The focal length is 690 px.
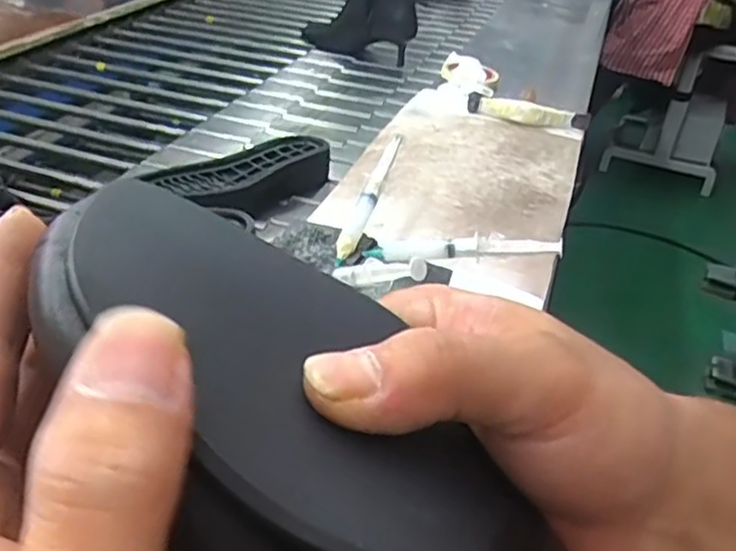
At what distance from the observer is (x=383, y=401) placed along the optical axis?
15.8cm

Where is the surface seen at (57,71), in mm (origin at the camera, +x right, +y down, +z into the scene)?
(-543, -358, 1194)

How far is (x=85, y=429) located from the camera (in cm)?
10.9

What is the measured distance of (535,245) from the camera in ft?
1.817

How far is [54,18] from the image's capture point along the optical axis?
1294 mm

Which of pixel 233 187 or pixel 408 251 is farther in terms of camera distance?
pixel 233 187

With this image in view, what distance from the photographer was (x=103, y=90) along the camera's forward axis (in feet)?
3.724

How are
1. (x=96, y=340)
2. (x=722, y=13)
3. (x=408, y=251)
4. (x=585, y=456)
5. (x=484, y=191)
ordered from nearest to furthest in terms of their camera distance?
(x=96, y=340)
(x=585, y=456)
(x=408, y=251)
(x=484, y=191)
(x=722, y=13)

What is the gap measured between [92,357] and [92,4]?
74.76 inches

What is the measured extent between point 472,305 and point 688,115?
2.580 metres

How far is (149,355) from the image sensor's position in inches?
4.73

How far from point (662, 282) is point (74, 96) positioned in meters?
1.611

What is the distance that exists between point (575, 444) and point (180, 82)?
116.8 centimetres

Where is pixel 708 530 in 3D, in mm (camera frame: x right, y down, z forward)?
(109, 82, 221)

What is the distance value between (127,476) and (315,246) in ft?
1.663

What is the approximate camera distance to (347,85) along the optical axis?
4.042 feet

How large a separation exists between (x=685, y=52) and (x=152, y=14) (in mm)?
1669

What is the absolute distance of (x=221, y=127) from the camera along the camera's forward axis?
1.039 metres

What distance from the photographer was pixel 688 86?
2425 millimetres

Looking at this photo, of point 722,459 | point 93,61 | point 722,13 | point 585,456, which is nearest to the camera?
point 585,456

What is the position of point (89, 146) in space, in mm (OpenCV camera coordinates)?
(-389, -180, 954)

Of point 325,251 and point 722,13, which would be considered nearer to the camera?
point 325,251

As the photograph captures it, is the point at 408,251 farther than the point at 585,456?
Yes
